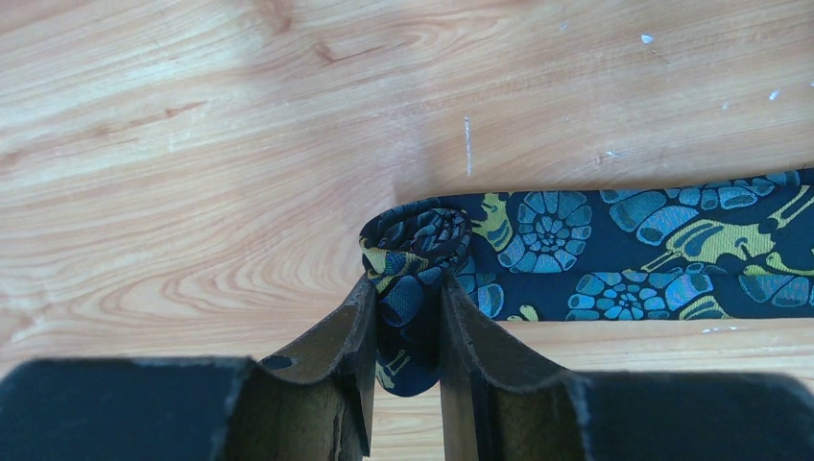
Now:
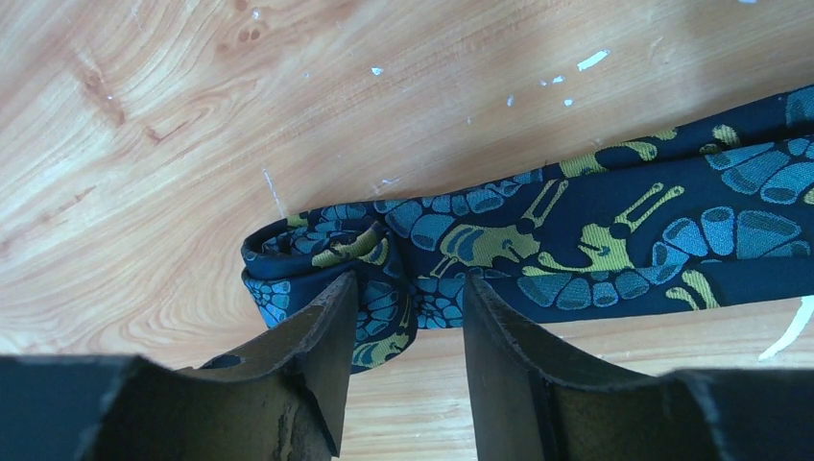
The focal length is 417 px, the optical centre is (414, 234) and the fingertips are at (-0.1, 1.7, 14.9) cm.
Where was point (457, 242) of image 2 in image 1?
[689, 237]
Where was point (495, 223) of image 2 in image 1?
[739, 220]
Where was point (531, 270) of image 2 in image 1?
[753, 269]
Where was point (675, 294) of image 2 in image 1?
out of view
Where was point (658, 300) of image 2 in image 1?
out of view
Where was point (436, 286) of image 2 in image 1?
[644, 278]
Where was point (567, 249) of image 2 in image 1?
[800, 251]
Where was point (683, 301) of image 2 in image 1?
out of view
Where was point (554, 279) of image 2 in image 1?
[775, 278]
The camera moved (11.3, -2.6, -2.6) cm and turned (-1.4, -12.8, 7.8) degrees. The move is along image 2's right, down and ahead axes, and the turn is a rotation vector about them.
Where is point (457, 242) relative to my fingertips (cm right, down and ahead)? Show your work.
In image 1: (689, 237)
Lens distortion: small
Without the rotation = (689, 237) rotated by (1.4, 12.8, -7.8) degrees = (846, 174)
Disparity in x = 846 − 457 = 389 px
Pixels from centre = 846 − 414 = 432 px
Depth = (focal length × move right − pixels from centre × move ahead) / disparity = (417 × 11.3 − 432 × (-2.6)) / 389 = (4712.1 − (-1123.2)) / 389 = 5835.3 / 389 = 15.0 cm
Right of the camera = (x − centre x) × depth / focal length = (457 − 414) × 15.0 / 417 = 1.5 cm
Down from the camera = (y − centre y) × depth / focal length = (242 − 234) × 15.0 / 417 = 0.3 cm
From the fingertips = (right, down, depth) − fingertips = (1.5, 0.3, 15.0) − (-0.1, 1.7, 14.9) = (1.6, -1.4, 0.1) cm
Between the fingers? maybe
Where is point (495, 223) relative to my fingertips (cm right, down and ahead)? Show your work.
In image 1: (739, 220)
Lens distortion: small
Without the rotation = (739, 220) rotated by (1.4, 12.8, -7.8) degrees = (918, 143)
Disparity in x = 918 − 495 = 423 px
Pixels from centre = 918 − 414 = 504 px
Depth = (focal length × move right − pixels from centre × move ahead) / disparity = (417 × 11.3 − 504 × (-2.6)) / 423 = (4712.1 − (-1310.4)) / 423 = 6022.5 / 423 = 14.2 cm
Right of the camera = (x − centre x) × depth / focal length = (495 − 414) × 14.2 / 417 = 2.8 cm
Down from the camera = (y − centre y) × depth / focal length = (223 − 234) × 14.2 / 417 = -0.4 cm
From the fingertips = (right, down, depth) − fingertips = (2.8, -0.4, 14.2) − (-0.1, 1.7, 14.9) = (2.9, -2.1, -0.7) cm
Between the fingers? no
